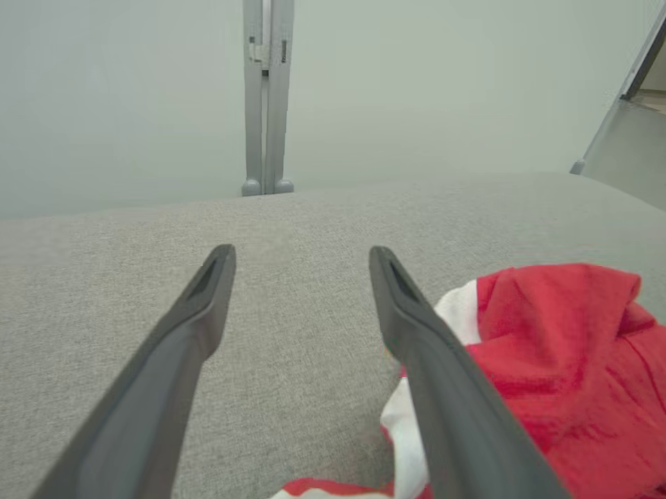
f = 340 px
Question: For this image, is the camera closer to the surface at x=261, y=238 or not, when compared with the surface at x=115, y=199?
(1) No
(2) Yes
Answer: 2

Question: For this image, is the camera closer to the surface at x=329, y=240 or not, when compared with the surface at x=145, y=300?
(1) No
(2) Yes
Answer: 1

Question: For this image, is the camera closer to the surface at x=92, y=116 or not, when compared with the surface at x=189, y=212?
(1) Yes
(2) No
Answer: 2

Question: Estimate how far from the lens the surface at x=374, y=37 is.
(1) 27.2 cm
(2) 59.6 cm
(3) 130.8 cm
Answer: 2

